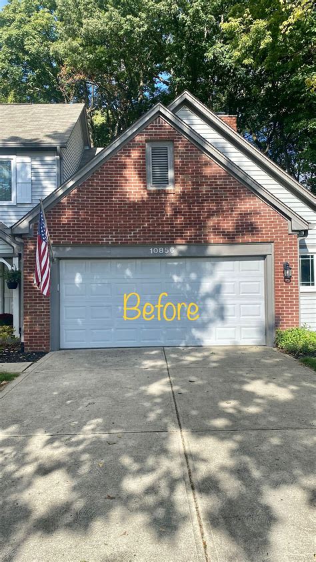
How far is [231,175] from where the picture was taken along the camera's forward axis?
923cm

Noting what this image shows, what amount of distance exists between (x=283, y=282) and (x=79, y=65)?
68.7 ft

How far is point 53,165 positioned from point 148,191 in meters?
4.54

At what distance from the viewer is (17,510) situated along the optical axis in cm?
281

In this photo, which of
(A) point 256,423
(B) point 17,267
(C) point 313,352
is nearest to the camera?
(A) point 256,423

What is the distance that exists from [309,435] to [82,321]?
21.2ft

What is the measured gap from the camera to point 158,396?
17.6ft

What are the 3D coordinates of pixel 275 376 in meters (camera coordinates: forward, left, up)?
(6.39, -2.17, -1.76)

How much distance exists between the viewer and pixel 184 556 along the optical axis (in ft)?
7.64

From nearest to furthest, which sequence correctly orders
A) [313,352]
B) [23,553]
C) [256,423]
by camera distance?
1. [23,553]
2. [256,423]
3. [313,352]

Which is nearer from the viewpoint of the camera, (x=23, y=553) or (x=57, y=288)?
(x=23, y=553)

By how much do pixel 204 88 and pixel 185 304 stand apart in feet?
58.9

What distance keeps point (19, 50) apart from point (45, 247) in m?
24.9

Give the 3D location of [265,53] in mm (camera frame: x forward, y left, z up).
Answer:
(17266, -5400, 11419)

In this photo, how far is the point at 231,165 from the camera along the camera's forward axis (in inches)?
359

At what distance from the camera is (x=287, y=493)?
2.97 meters

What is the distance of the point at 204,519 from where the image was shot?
2.67 metres

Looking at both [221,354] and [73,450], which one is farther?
[221,354]

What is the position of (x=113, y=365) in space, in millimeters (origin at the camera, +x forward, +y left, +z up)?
(7352, 947, -1801)

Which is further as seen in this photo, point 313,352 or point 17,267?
point 17,267

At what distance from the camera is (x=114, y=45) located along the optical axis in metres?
20.9

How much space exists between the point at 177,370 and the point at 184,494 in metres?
3.88

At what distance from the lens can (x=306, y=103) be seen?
17969 mm
